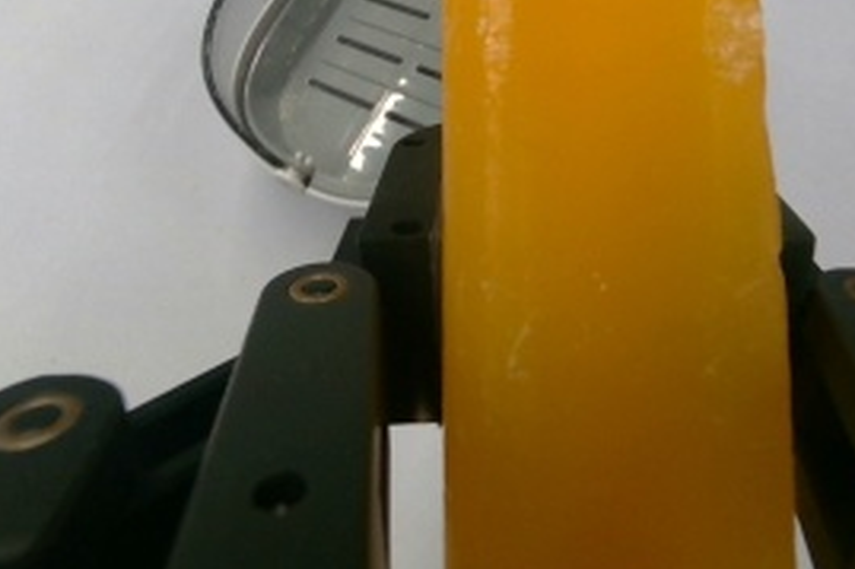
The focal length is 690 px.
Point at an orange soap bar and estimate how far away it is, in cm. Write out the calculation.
Location: (618, 360)
Edge pixels: (445, 202), (773, 197)
Size in the image = √((773 - 445)² + (202 - 197)²) = 328 px
Real size ≈ 3.5 cm
Depth = focal length · real size / size in the image = 690 · 3.5 / 328 = 7.4 cm
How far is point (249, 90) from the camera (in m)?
0.188
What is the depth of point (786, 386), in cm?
7.0
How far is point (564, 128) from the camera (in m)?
0.072
